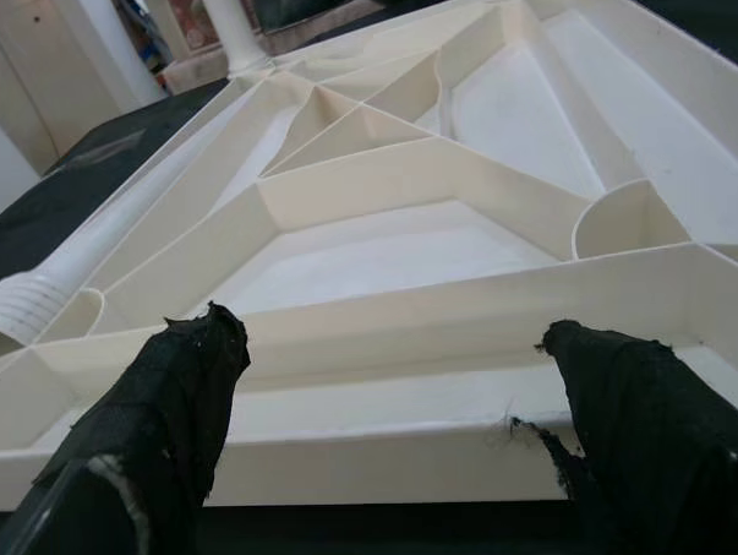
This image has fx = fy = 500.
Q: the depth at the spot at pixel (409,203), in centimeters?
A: 24.4 cm.
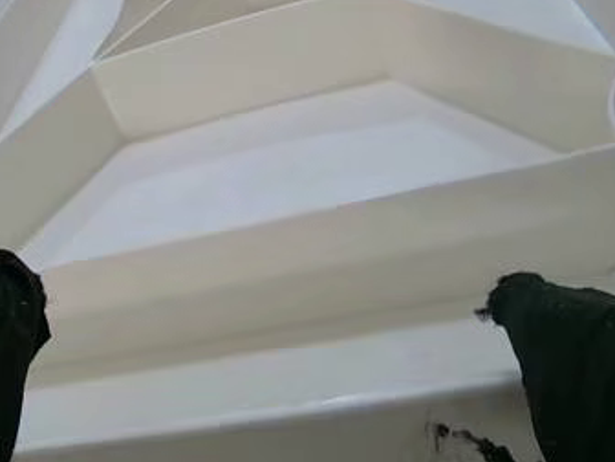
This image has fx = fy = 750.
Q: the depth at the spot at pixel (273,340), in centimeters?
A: 15.4 cm.
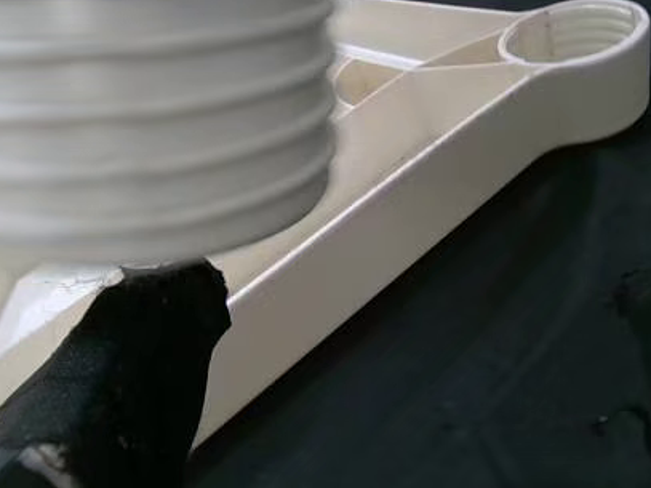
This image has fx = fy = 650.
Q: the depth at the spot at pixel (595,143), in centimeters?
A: 24.0 cm.
